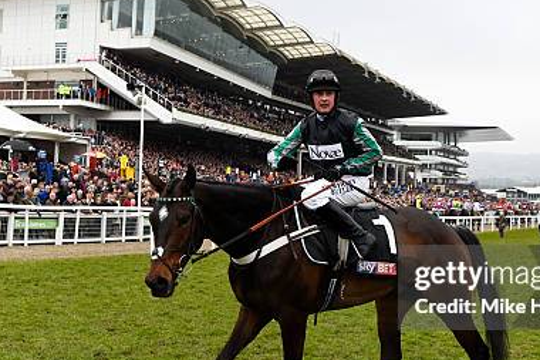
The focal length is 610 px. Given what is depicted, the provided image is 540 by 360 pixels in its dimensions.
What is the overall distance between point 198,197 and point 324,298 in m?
1.21

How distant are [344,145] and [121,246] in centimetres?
1286

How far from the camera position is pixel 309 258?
14.5 ft

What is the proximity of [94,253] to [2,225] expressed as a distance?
2.26 metres

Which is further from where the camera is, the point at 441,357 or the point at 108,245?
the point at 108,245

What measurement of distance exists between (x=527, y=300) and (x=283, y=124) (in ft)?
136

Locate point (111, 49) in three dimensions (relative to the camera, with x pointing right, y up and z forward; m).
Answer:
(-9.28, 7.70, 37.16)

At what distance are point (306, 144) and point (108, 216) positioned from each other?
13607 millimetres

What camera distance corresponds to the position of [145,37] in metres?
36.2

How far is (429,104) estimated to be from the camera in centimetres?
6374

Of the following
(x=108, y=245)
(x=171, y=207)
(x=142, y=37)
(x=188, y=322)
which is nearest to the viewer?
(x=171, y=207)

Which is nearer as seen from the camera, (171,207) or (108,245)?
(171,207)

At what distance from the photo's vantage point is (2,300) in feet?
27.8

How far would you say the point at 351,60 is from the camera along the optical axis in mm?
45357

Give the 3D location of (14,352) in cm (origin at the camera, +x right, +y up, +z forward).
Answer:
(-245, -166, 609)

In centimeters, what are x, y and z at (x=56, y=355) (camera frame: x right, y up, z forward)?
(-206, -169, 608)

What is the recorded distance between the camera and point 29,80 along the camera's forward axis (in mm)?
38981

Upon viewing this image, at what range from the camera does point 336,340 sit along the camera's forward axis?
23.5ft

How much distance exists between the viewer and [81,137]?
26.9 metres

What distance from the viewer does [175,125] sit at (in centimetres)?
3626

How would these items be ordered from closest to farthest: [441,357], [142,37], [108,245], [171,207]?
[171,207]
[441,357]
[108,245]
[142,37]

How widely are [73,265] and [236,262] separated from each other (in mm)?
8590
